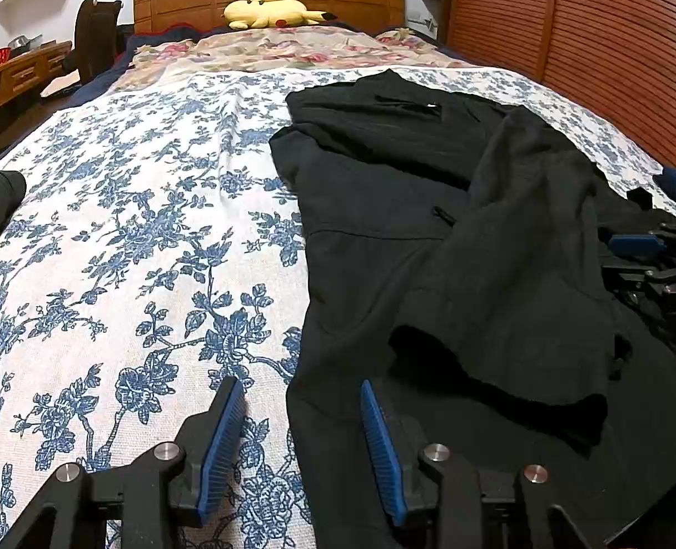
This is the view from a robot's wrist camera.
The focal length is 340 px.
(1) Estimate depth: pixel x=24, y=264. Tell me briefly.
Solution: The camera sees pixel x=24, y=264 at a depth of 0.167 m.
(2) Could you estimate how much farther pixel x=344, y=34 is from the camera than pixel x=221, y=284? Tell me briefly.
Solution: Pixel x=344, y=34 sits deeper in the scene than pixel x=221, y=284, by 1.045 m.
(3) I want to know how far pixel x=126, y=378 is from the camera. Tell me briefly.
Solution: Pixel x=126, y=378 appears at a camera distance of 0.111 m.
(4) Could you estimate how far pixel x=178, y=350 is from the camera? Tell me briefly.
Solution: In camera coordinates, pixel x=178, y=350 has a depth of 0.127 m.
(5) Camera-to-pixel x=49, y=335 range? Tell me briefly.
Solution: The range from the camera to pixel x=49, y=335 is 0.124 m.
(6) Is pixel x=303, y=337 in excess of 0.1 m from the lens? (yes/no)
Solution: Yes.
